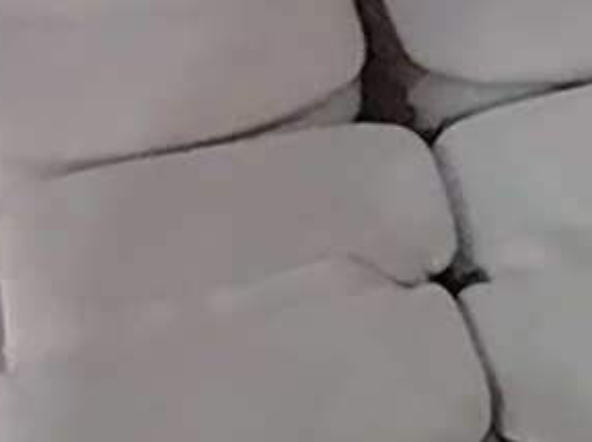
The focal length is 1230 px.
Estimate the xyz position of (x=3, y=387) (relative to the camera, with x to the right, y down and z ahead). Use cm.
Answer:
(-27.4, 15.7, 117.8)

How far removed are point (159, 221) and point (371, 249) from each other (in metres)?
0.215

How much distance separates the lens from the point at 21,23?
152.5 centimetres

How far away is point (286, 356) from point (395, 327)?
0.362 ft

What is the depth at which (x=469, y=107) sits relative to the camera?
145.1 centimetres

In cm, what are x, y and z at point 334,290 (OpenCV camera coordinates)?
(3.8, 7.0, 123.1)

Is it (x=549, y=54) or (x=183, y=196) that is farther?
(x=549, y=54)

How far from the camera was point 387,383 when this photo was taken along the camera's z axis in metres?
1.177

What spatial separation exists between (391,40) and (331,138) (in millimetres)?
215

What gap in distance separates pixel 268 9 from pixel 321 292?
0.436 meters

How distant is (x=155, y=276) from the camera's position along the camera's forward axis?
1222mm

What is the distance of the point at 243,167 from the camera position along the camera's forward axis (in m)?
1.292

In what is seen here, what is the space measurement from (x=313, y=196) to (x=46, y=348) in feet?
1.004

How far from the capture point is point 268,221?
125.5 cm

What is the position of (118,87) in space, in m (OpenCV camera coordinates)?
(-0.213, -0.160, 1.511)

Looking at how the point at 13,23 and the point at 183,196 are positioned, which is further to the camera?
the point at 13,23

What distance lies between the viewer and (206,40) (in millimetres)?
1521

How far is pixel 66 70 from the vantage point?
151.6 cm

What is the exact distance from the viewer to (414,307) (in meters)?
1.212

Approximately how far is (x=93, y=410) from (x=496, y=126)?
0.577 metres
